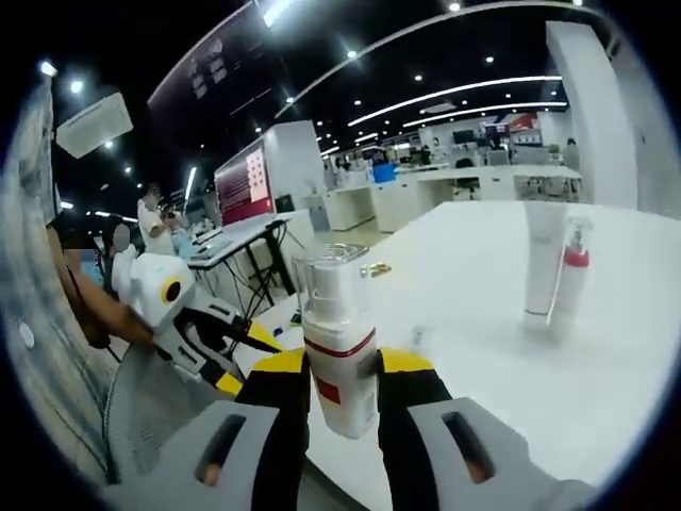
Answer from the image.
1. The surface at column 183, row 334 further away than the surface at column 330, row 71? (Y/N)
N.
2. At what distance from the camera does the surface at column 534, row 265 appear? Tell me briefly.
The z-distance from the camera to the surface at column 534, row 265 is 0.20 meters.
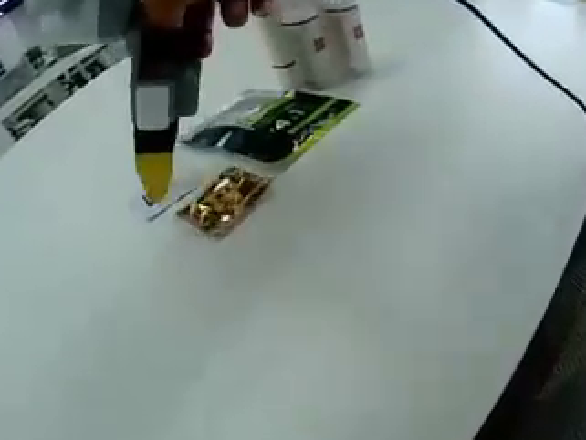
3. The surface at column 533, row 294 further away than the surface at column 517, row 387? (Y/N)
Y.
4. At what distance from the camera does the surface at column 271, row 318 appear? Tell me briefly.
The z-distance from the camera to the surface at column 271, row 318 is 0.21 meters.
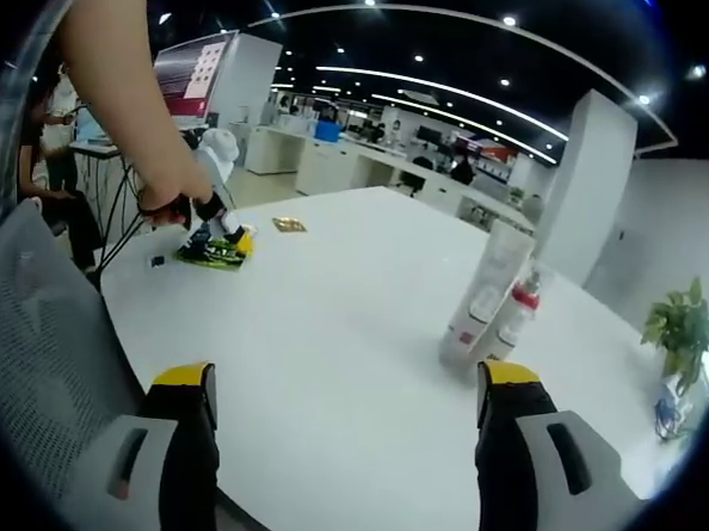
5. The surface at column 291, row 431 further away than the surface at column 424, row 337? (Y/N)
N.
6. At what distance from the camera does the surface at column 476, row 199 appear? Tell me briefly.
The z-distance from the camera to the surface at column 476, row 199 is 2.23 meters.
